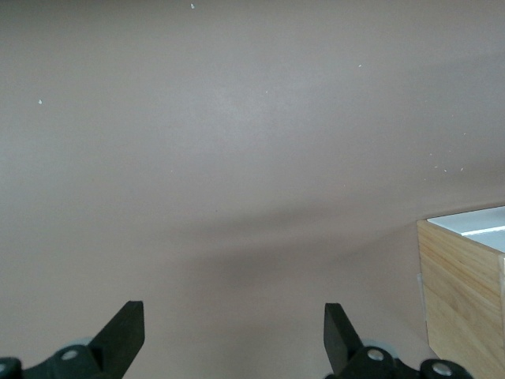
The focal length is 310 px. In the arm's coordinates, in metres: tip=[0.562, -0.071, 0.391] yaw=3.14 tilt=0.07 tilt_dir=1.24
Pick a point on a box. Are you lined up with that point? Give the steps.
Box: pixel (466, 284)
Spot straight below the gripper: (254, 192)
Error right in the picture ≈ 0.311 m
Error up in the picture ≈ -0.122 m
Picture right, in the arm's axes = (cos(yaw), sin(yaw)) = (cos(3.14), sin(3.14)) = (-1.000, 0.002)
Picture up, in the arm's axes = (-sin(yaw), cos(yaw)) = (-0.002, -1.000)
Move = error right × picture right + error up × picture up = 0.311 × (-1.000, 0.002) + (-0.122) × (-0.002, -1.000) = (-0.311, 0.123) m
Target = tip + move = (0.562, -0.071) + (-0.311, 0.123) = (0.251, 0.052) m
Distance to move = √((-0.311)² + 0.123²) = 0.334 m
Lined up (within 0.02 m)? 0.334 ≥ 0.02, so no
